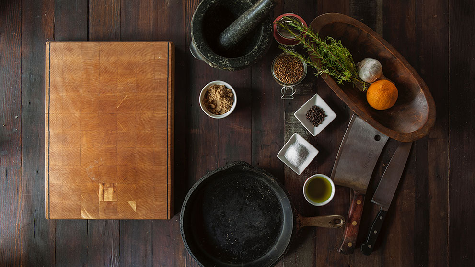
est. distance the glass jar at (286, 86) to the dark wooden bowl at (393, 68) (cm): 24
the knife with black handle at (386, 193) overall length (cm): 28
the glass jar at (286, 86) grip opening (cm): 7
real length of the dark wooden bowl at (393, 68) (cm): 34
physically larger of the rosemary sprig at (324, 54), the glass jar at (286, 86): rosemary sprig
